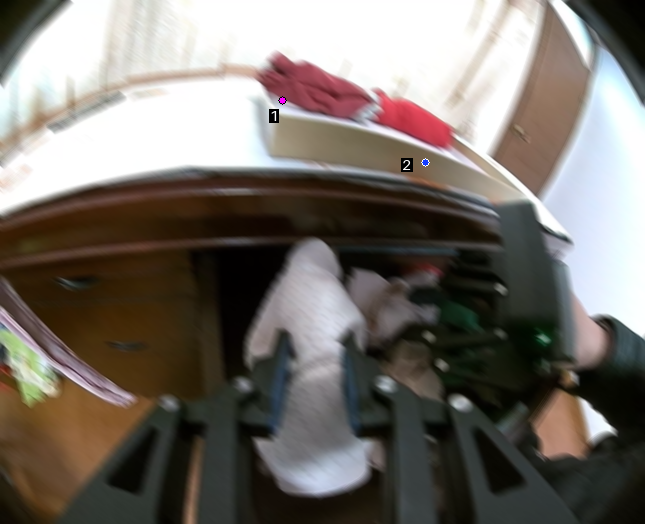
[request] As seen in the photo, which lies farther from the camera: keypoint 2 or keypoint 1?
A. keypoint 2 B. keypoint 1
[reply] B.
